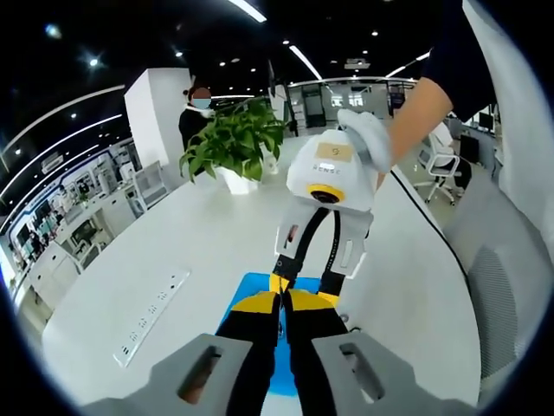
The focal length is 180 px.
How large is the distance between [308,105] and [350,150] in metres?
6.143

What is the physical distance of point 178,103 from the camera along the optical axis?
250.2 centimetres

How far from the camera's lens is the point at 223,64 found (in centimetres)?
303.9

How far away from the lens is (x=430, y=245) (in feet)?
0.922

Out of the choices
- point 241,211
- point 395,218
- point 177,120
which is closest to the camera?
point 395,218

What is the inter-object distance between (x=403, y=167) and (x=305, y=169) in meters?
3.155

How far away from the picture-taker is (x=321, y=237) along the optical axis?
39.4cm

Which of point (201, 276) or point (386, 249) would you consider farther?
point (201, 276)

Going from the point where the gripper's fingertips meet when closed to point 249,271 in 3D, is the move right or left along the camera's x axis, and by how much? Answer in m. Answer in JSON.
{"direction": "left", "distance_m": 0.065}

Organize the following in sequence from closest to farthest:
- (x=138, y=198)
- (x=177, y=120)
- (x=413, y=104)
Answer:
(x=413, y=104), (x=138, y=198), (x=177, y=120)

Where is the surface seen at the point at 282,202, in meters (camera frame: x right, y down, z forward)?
(0.006, -0.020, 0.571)

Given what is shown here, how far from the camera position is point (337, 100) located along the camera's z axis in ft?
16.064

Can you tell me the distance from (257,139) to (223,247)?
0.347 m

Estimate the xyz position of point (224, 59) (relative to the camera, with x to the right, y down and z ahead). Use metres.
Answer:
(-1.212, -3.227, 2.835)

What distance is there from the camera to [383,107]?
179.53 inches

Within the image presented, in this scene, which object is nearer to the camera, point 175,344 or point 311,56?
point 175,344

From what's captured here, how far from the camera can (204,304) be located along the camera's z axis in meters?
0.283

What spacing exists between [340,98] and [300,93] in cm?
129.7

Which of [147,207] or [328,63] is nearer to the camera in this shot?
[147,207]

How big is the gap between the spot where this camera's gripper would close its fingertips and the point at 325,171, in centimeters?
8.7

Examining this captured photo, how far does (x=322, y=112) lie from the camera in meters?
5.216

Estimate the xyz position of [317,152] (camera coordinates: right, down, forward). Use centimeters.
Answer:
(2.5, -3.9, 12.0)

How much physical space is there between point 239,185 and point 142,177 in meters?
2.014

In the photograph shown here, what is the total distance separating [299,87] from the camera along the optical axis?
4935 mm

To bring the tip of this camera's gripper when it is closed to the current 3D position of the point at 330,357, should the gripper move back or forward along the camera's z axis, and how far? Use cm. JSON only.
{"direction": "back", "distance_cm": 7.2}

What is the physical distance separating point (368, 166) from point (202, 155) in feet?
1.777

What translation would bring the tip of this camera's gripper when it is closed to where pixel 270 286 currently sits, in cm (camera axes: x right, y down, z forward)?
(-1.4, 2.3, 6.5)
